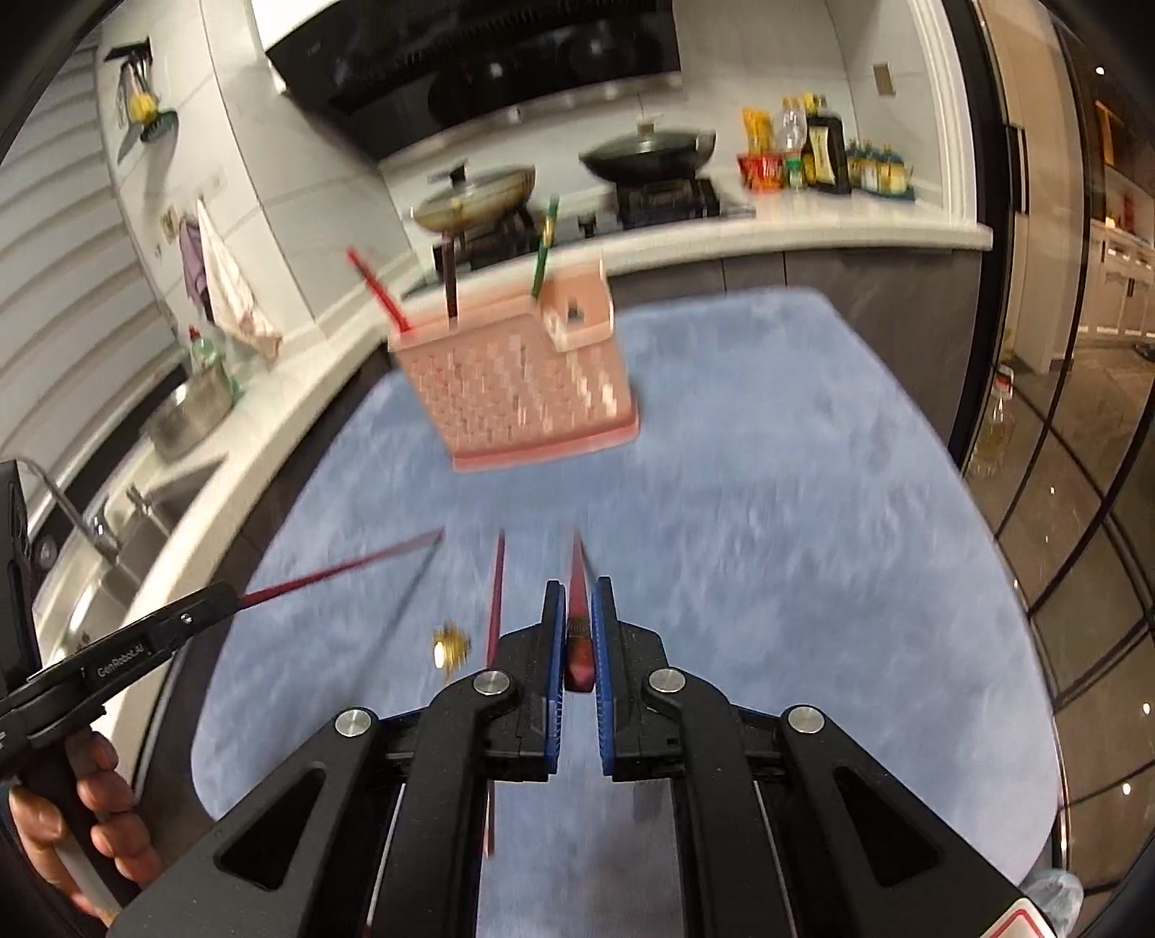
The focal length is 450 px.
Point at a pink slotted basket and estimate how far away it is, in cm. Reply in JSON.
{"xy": [523, 382], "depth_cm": 35.9}
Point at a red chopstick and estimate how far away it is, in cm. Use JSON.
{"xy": [375, 284], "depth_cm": 34.9}
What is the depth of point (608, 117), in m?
0.93
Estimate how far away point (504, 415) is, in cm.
38.4
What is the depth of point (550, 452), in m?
0.41
